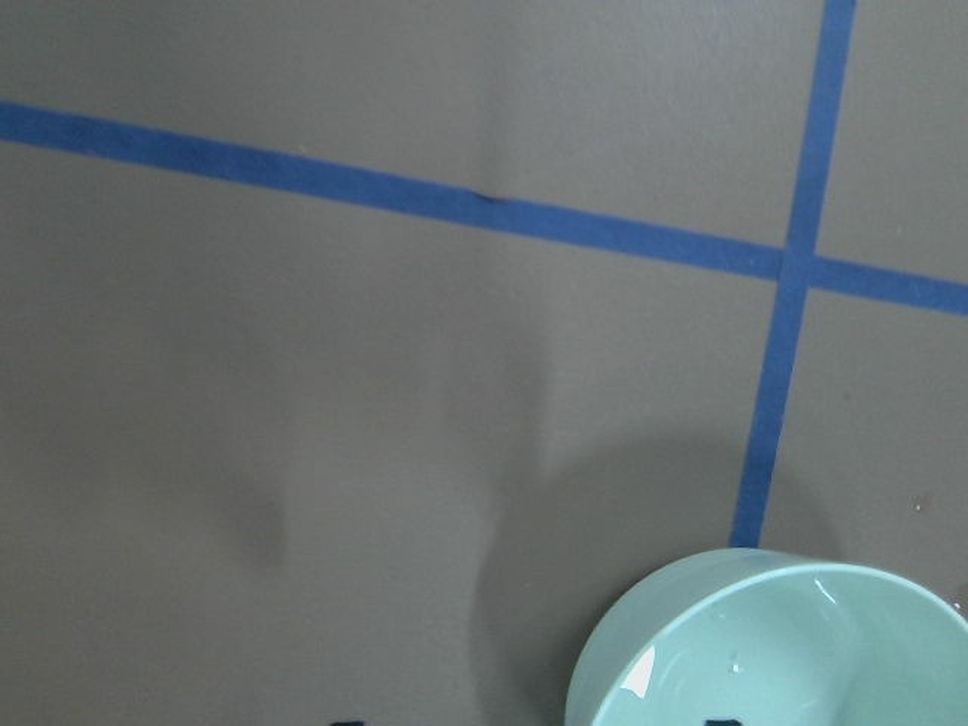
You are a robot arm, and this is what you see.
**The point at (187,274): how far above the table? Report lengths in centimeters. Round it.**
0 cm

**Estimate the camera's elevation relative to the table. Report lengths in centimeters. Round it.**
20 cm

